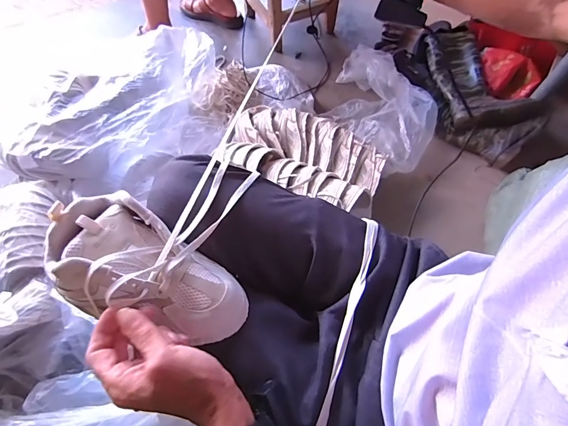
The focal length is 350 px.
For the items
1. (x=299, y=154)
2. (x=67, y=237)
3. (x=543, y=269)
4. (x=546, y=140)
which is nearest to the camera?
(x=543, y=269)

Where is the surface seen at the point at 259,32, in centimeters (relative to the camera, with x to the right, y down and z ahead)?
(-10.3, -76.5, 146.1)

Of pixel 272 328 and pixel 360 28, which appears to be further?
pixel 360 28

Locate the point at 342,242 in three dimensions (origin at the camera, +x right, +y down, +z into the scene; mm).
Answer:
(72, 36, 424)

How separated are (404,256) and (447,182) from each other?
71.8 cm

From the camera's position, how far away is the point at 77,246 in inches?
13.36

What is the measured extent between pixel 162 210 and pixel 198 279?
0.330 ft

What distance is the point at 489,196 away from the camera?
104.1 cm

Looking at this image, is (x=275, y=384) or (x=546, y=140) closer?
(x=275, y=384)

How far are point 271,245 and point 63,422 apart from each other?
1.957 feet

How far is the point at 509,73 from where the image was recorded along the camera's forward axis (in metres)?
1.18

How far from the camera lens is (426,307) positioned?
34.0cm

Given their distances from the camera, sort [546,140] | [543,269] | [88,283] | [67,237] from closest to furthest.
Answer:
[543,269], [88,283], [67,237], [546,140]

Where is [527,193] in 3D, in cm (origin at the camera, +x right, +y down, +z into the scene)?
(55.3, -4.5, 79.4)

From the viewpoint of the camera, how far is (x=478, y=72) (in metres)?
1.18

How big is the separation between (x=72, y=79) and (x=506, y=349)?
47.25 inches

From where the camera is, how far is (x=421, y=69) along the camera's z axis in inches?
48.99

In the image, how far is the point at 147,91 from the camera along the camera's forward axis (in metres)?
1.00

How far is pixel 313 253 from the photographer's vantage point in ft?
1.37

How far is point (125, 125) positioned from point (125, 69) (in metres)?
0.17

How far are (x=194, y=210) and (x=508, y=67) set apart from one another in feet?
4.10

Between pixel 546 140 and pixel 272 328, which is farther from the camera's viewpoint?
pixel 546 140

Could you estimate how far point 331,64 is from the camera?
4.228 feet
